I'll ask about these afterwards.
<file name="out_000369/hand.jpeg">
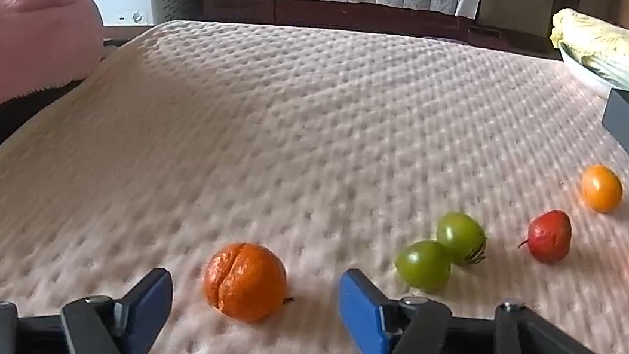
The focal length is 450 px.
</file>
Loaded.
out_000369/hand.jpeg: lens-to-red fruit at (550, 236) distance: 220 mm.
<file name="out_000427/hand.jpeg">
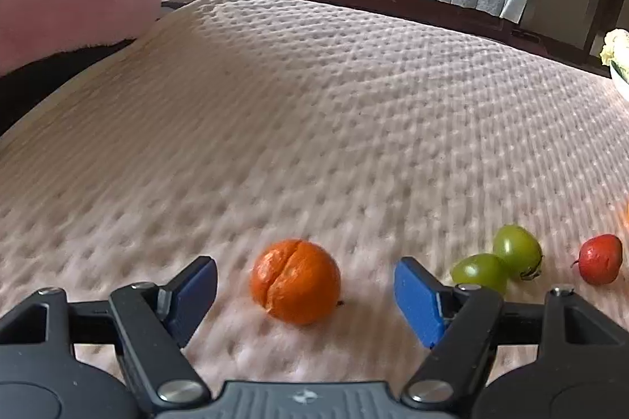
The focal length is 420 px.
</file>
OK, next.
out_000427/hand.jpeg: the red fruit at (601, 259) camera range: 201 mm.
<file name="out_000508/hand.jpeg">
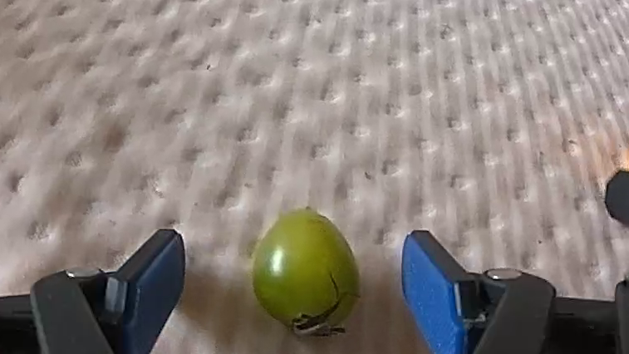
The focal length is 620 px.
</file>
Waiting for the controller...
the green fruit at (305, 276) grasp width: 30 mm.
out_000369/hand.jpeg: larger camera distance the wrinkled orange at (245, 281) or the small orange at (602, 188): The small orange.
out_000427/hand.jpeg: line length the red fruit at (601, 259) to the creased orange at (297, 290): 180 mm.
